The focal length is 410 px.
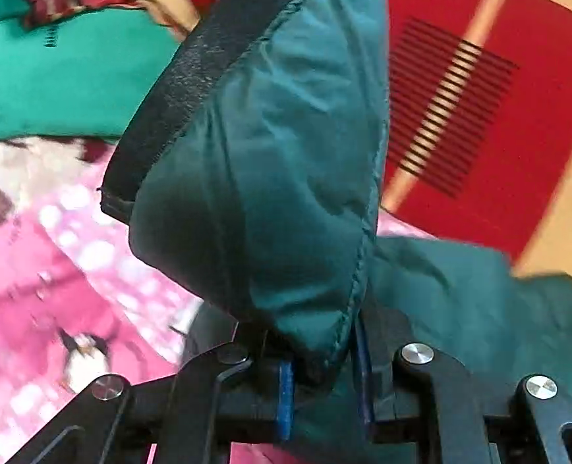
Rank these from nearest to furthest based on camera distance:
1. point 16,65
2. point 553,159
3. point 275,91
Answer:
1. point 275,91
2. point 16,65
3. point 553,159

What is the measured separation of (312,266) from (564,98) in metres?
0.346

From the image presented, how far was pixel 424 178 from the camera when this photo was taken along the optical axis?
0.346m

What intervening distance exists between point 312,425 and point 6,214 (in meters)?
0.220

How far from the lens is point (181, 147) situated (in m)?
0.070

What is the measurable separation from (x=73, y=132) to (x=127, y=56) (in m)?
0.077

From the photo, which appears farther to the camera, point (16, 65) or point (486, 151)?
point (486, 151)

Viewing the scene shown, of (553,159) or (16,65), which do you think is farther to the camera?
(553,159)

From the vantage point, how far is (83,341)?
0.780 feet

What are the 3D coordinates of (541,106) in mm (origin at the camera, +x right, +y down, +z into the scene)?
(229, -108, 299)

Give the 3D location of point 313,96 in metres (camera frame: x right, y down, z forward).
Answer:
(0.005, -0.024, 0.069)

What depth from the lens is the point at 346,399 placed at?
16.7 cm

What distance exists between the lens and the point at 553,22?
27.5 cm

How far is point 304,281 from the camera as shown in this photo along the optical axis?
0.078 metres

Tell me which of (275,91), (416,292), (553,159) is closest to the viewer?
(275,91)

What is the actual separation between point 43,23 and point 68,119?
96mm

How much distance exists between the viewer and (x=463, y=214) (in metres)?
0.340

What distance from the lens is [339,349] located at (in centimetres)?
8.5

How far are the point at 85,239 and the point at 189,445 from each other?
0.209 m

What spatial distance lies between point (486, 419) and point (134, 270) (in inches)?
8.86

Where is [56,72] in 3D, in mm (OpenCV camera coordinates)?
(-171, -110, 245)

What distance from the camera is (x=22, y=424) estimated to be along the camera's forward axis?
0.188 m
